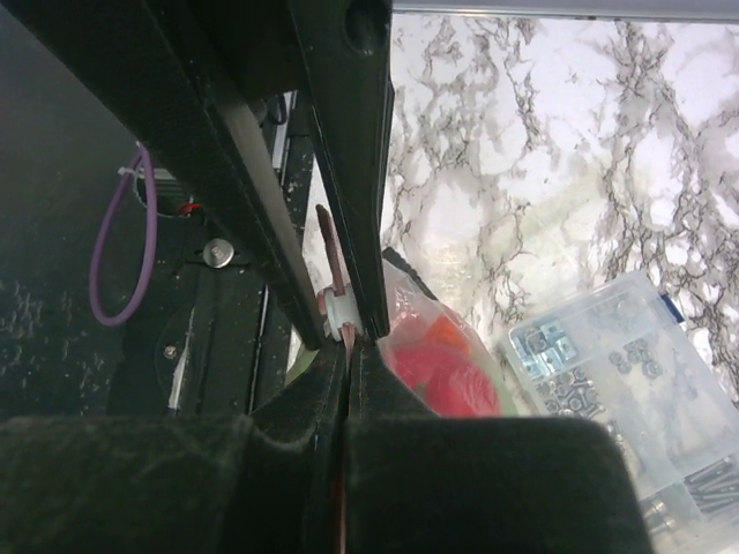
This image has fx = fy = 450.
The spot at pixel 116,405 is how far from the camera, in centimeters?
39.5 cm

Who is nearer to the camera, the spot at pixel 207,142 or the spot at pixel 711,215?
The spot at pixel 207,142

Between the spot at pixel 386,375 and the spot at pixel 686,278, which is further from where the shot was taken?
The spot at pixel 686,278

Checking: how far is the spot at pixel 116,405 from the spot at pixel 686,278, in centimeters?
53.3 cm

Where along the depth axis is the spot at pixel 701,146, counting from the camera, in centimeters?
46.6 cm

